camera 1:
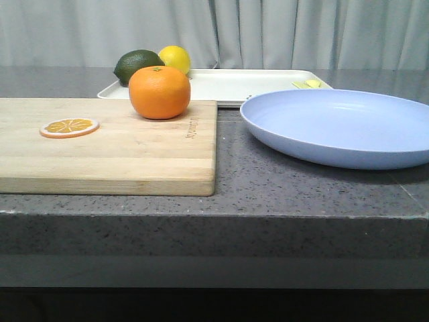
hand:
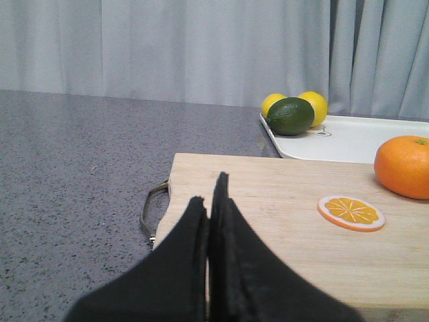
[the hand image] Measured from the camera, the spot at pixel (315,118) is 23.5 inches away.
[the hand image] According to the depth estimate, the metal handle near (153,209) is 12.3 inches from the camera.
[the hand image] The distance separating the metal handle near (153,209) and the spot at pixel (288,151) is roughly 9.9 inches.
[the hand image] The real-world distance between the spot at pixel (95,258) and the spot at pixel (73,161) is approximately 7.7 inches.
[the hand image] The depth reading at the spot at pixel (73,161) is 16.1 inches.
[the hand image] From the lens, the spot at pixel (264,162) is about 16.1 inches away.
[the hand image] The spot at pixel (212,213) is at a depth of 4.7 inches.
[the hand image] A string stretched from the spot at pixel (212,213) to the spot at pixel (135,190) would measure 9.6 inches.
